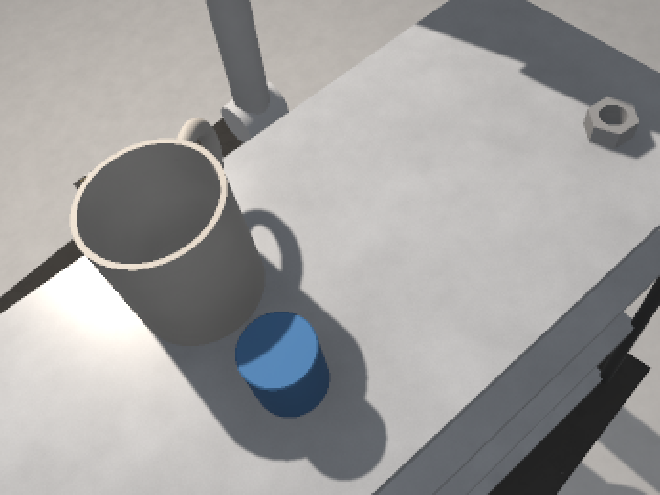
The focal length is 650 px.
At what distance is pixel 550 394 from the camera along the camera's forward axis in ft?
1.905

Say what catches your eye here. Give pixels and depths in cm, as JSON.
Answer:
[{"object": "cylinder", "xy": [284, 364], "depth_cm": 29.6}, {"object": "nut", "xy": [615, 115], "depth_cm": 39.1}, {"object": "mug", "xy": [163, 218], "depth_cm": 36.8}]

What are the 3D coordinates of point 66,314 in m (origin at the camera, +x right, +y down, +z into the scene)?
(-0.151, 0.038, 0.374)

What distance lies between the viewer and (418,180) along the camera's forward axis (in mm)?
391

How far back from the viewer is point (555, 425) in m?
0.696

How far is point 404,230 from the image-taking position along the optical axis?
374 millimetres

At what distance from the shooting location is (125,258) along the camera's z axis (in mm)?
354

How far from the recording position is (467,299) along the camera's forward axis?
0.346 metres

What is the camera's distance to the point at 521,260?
35.4 cm

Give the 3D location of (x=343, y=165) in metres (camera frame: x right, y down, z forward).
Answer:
(0.009, -0.051, 0.405)

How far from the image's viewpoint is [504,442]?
0.564m
